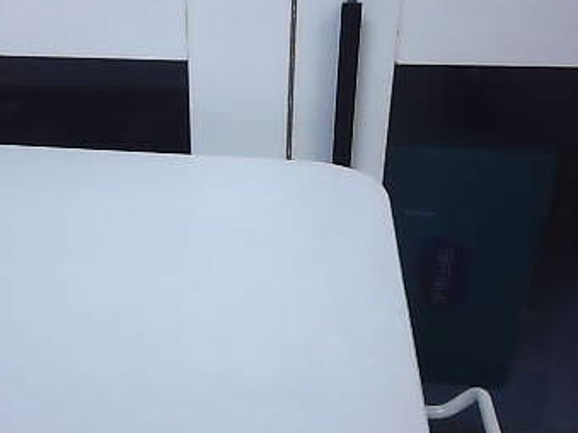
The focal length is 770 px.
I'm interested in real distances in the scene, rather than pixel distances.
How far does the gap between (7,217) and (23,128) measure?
15.8 centimetres

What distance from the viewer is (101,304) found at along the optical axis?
1.160 feet

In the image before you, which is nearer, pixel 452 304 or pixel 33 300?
pixel 33 300

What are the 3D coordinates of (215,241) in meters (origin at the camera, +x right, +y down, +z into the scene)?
(-0.039, 0.013, 0.409)

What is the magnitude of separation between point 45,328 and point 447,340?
0.444m

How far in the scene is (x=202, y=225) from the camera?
0.424m

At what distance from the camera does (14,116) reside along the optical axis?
55.8 cm

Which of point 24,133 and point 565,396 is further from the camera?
point 565,396

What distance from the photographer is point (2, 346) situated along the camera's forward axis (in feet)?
1.062

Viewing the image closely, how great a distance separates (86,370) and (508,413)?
0.530 meters

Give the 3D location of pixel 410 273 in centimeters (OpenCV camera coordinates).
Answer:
(10.1, 4.8, 65.9)

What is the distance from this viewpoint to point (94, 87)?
21.50 inches

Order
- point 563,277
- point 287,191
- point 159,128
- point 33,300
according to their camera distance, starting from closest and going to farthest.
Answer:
point 33,300 < point 287,191 < point 159,128 < point 563,277

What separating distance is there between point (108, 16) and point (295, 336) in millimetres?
290

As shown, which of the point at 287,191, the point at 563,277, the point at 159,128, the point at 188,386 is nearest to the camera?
the point at 188,386

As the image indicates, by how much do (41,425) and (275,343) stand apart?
0.335 ft

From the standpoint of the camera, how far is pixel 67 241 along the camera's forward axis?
403 mm

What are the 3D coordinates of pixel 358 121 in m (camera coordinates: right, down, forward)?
(0.050, -0.068, 0.556)

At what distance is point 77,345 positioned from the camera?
327mm

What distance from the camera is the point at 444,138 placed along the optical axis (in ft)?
1.903

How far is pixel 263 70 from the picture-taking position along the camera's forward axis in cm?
53.8

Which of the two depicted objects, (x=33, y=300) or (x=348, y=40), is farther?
(x=348, y=40)

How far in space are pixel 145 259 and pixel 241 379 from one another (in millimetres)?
104
